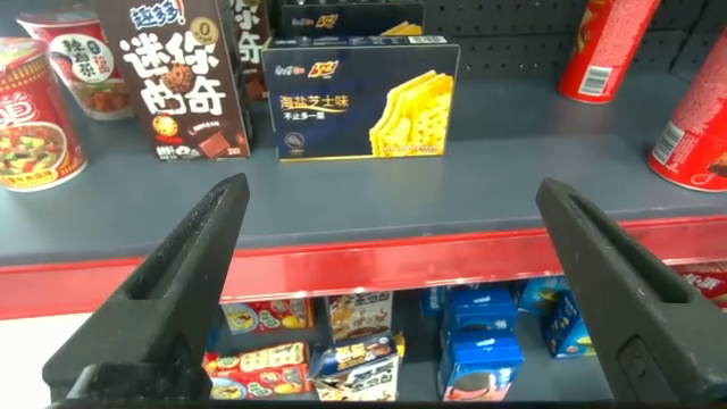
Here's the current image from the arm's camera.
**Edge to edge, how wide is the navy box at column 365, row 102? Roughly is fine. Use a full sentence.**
For the navy box at column 365, row 102, the width is 10 centimeters.

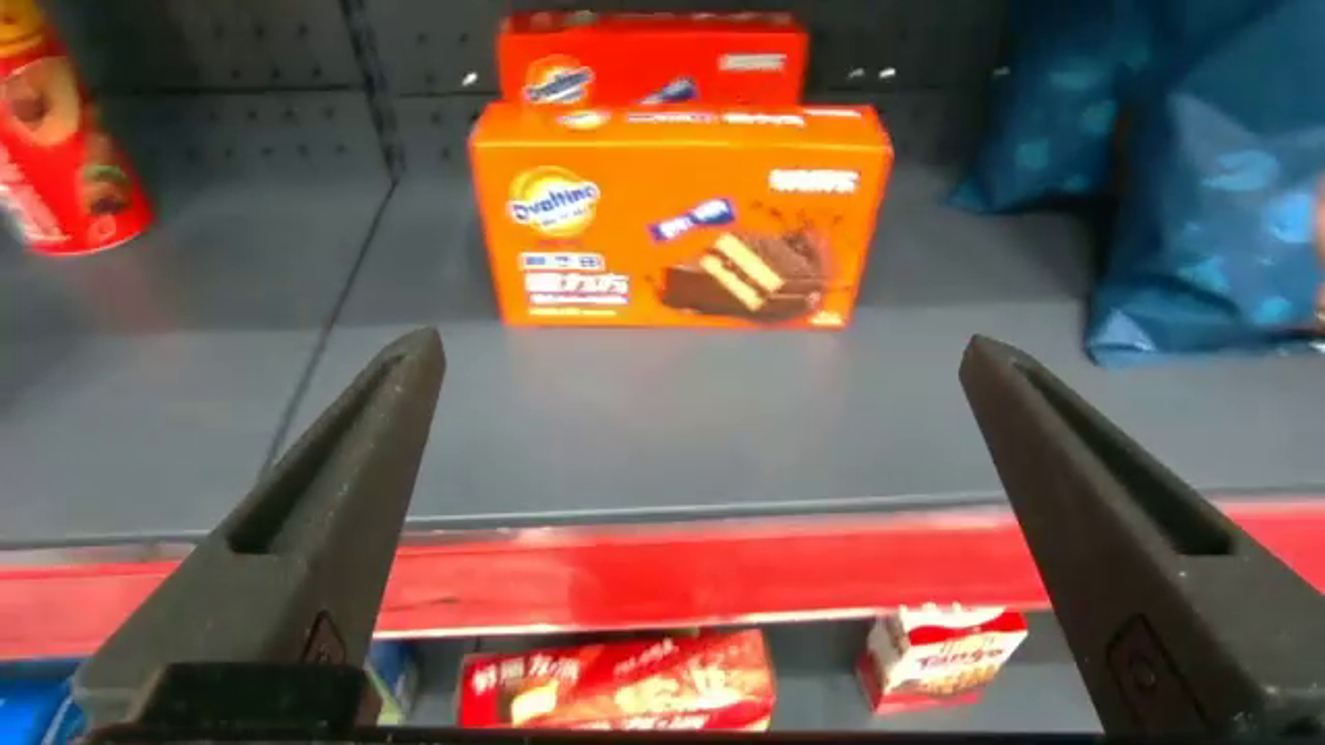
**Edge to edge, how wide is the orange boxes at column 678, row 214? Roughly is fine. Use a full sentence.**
For the orange boxes at column 678, row 214, the width is 10 centimeters.

